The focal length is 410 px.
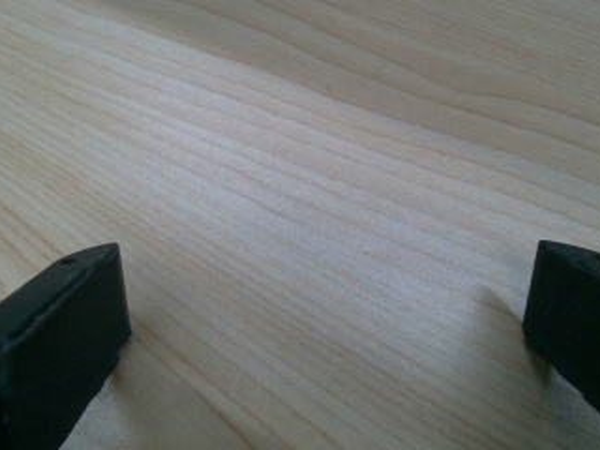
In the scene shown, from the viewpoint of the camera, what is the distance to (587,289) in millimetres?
70

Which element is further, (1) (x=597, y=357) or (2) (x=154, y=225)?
(2) (x=154, y=225)

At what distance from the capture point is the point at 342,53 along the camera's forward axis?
139 mm

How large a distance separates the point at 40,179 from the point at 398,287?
10.3cm

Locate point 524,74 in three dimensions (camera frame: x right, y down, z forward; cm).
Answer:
(7.4, -5.0, 13.6)

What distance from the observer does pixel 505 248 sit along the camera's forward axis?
10.8 centimetres

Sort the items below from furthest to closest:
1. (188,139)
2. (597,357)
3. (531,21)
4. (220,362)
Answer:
(531,21), (188,139), (220,362), (597,357)

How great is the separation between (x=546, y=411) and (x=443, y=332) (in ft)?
0.086

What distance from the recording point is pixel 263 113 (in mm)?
126

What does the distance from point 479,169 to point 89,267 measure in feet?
0.339

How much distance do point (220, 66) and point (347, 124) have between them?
48 mm

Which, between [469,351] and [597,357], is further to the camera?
[469,351]

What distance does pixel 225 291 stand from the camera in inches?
3.95

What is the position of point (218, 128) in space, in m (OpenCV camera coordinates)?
(-0.025, -0.029, 0.123)

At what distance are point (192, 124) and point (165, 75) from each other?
2.3 centimetres

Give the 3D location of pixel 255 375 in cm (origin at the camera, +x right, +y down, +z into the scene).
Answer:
(-1.0, 3.4, 9.1)

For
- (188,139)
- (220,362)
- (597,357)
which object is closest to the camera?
(597,357)

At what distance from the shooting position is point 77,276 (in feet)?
0.218

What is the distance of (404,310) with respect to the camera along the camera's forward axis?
99mm

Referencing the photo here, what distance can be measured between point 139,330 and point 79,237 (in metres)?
0.032

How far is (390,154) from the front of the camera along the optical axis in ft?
0.394

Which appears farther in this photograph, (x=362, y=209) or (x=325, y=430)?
(x=362, y=209)

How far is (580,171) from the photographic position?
119mm
